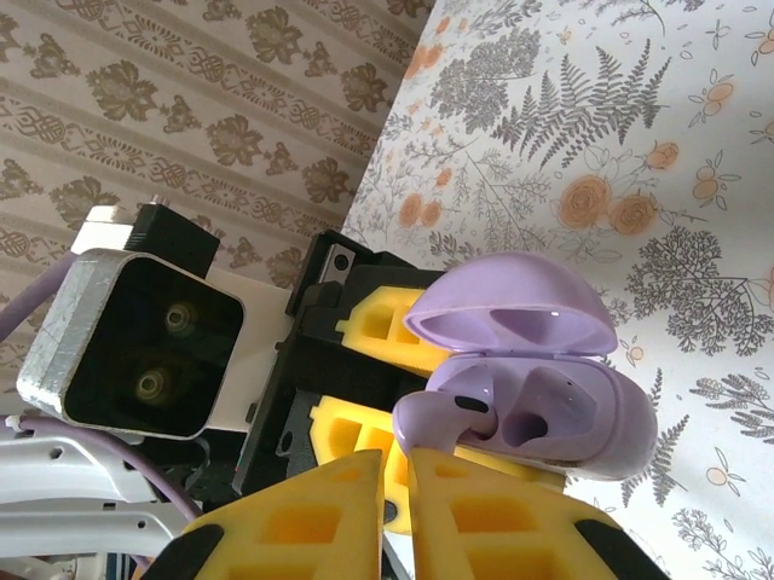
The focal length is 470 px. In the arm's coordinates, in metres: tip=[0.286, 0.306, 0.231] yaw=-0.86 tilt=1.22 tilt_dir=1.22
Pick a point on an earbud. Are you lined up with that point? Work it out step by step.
Earbud: pixel (454, 405)
Spot straight below the gripper: right of the picture
Offset right in the picture ≈ 0.011 m, ignoring height (the point only appears left of the landing spot because of the viewpoint)
Offset up in the picture ≈ 0.011 m
Picture right, in the arm's axes = (cos(yaw), sin(yaw)) = (cos(-0.86), sin(-0.86)) = (0.652, -0.758)
Picture up, in the arm's axes = (-sin(yaw), cos(yaw)) = (0.758, 0.652)
Move = offset right * picture right + offset up * picture up = 0.011 * (0.652, -0.758) + 0.011 * (0.758, 0.652) = (0.016, -0.001) m
Goal = tip + move = (0.286, 0.306) + (0.016, -0.001) = (0.302, 0.305) m
Distance to move = sqrt(0.016^2 + (-0.001)^2) = 0.016 m
Lined up (within 0.02 m)? 0.016 < 0.02, so yes
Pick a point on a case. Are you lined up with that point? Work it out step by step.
Case: pixel (569, 411)
Spot straight below the gripper: right of the picture
Offset right in the picture ≈ 0.028 m, ignoring height (the point only appears left of the landing spot because of the viewpoint)
Offset up in the picture ≈ 0.008 m
Picture right, in the arm's axes = (cos(yaw), sin(yaw)) = (cos(-0.86), sin(-0.86)) = (0.652, -0.758)
Picture up, in the arm's axes = (-sin(yaw), cos(yaw)) = (0.758, 0.652)
Move = offset right * picture right + offset up * picture up = 0.028 * (0.652, -0.758) + 0.008 * (0.758, 0.652) = (0.024, -0.016) m
Goal = tip + move = (0.286, 0.306) + (0.024, -0.016) = (0.310, 0.290) m
Distance to move = sqrt(0.024^2 + (-0.016)^2) = 0.029 m
Lined up (within 0.02 m)? 0.029 >= 0.02, so no
